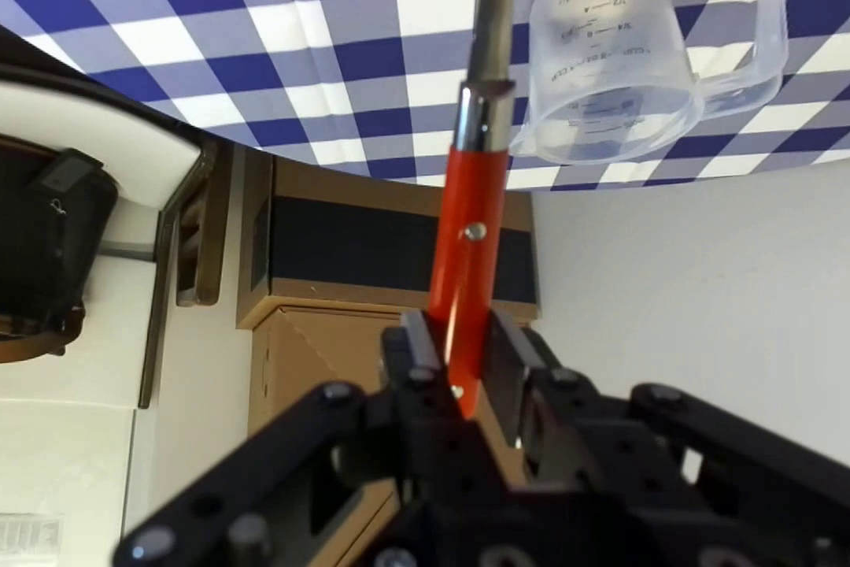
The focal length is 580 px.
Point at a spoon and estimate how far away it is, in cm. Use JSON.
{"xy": [471, 213], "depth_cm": 13.8}
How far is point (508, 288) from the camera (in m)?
1.130
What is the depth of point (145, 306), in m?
1.158
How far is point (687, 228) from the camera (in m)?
0.849
